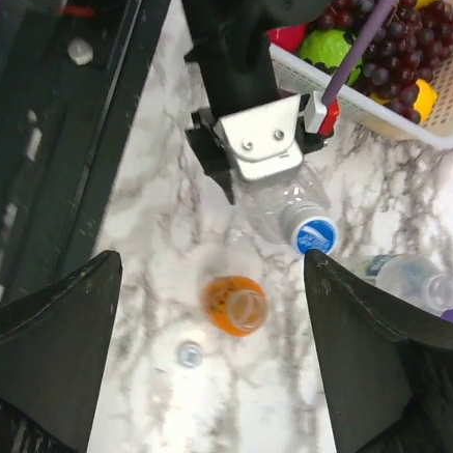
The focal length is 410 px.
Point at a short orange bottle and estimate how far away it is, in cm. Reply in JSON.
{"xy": [235, 305], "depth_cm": 39.3}
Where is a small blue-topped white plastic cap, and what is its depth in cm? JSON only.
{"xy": [309, 229], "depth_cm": 24.1}
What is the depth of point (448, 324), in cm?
7.9
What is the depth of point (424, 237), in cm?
56.1
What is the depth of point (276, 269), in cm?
51.5
